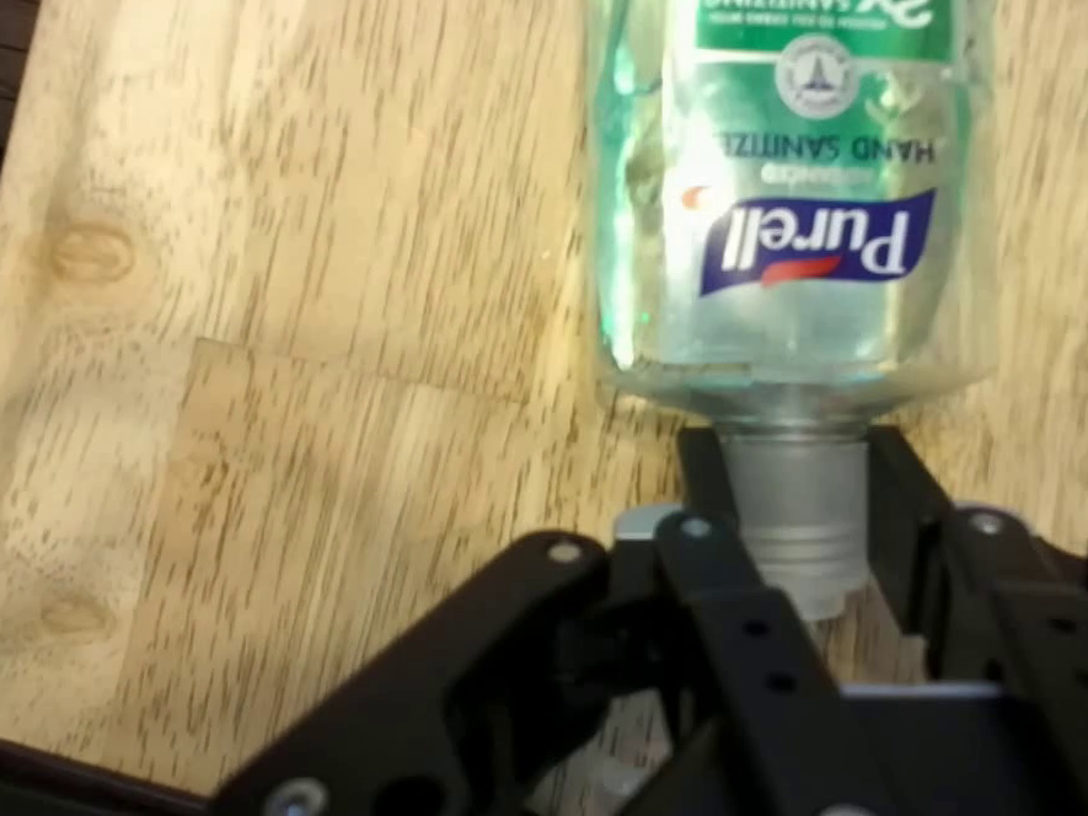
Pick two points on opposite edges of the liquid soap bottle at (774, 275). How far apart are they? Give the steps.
Actual size ~ 6.7 cm
Edge pixels: (593, 278), (991, 273)
Size in pixels = sqrt((991 - 593)**2 + (278 - 273)**2) = 398 px
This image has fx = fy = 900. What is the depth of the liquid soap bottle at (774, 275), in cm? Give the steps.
Distance from the camera = focal length * actual size / size in pixels = 900 * 6.7 / 398 = 15.2 cm
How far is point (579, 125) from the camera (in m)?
0.179
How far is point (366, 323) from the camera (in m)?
0.174
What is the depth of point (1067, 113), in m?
0.194
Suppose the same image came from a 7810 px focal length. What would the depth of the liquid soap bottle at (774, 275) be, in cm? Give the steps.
Distance from the camera = focal length * actual size / size in pixels = 7810 * 6.7 / 398 = 131.5 cm
